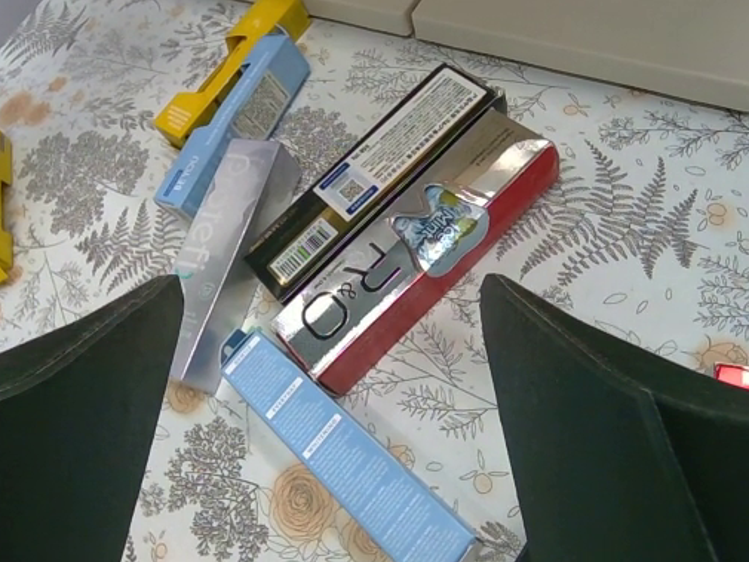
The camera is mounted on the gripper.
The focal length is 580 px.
Prompt: Still short of the loose cartons near (248, 111) after the jaws advance 0.11 m straight ahead?
Response: Yes.

Prompt: left or right of the jaws: the loose cartons near (248, 111)
Response: Left, that's it.

Prompt: How far must the jaws travel forward to reach the level of the red-and-silver foil carton near (453, 223), in metres?
Response: Close to 0.124 m.

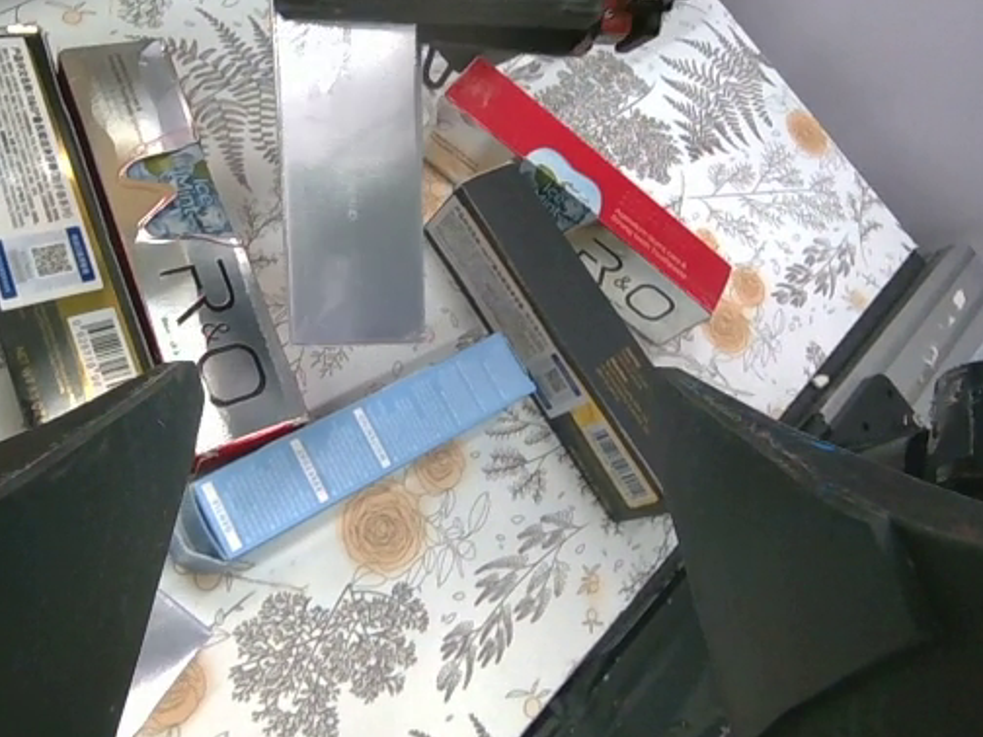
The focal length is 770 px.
Prompt: Still short of the black carton near (552, 344) after the jaws advance 0.08 m straight ahead?
Response: Yes.

Prompt: left or right of the jaws: the black carton near (552, 344)
Response: Right, that's it.

Prompt: How far must the jaws travel forward to reach the level of the blue carton near (357, 451), in metres?
Response: Close to 0.068 m.

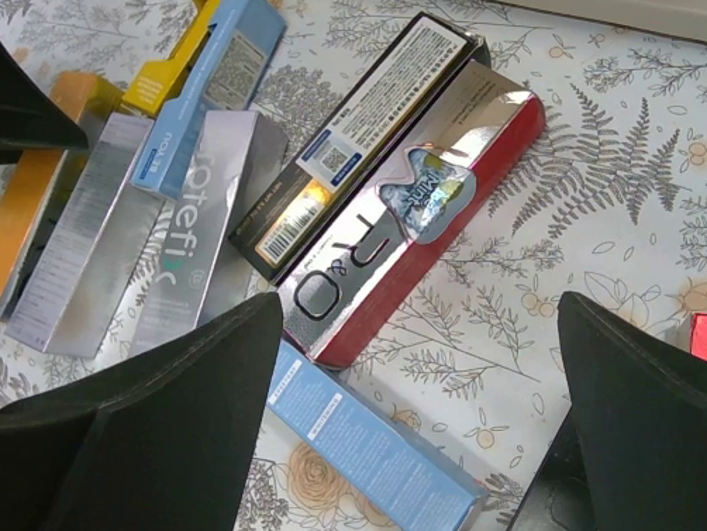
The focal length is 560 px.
Prompt: Still short of the red-and-silver carton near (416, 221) after the jaws advance 0.2 m straight ahead?
Response: No.

